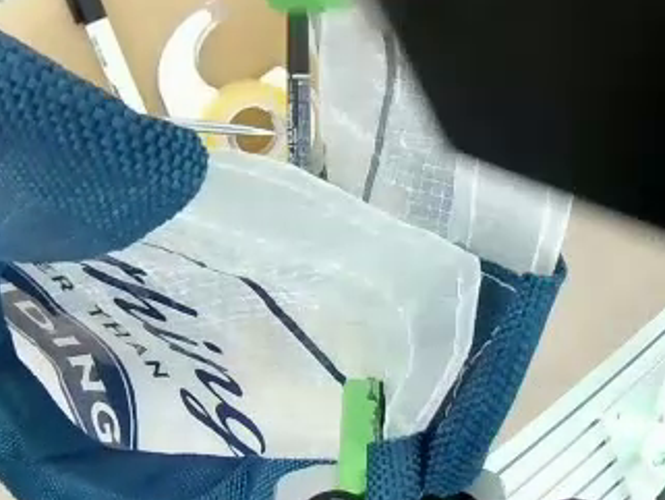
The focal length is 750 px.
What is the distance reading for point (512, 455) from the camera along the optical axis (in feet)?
2.131

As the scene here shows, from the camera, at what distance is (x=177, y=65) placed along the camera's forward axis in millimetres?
335

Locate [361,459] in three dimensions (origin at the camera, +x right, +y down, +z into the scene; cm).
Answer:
(0.4, 3.3, 11.6)

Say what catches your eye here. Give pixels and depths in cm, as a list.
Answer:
- tape roll [247,117]: 34.5 cm

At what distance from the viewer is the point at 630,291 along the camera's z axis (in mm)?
485

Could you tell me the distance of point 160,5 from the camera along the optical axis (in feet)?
1.074

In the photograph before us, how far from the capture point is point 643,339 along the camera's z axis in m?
0.699

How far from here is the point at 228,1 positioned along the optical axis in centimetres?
33.9

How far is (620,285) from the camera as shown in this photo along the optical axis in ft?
1.573

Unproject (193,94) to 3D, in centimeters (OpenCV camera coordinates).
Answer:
(-6.5, -7.1, 34.0)

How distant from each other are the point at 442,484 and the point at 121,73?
264 mm

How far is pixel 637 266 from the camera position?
19.06 inches
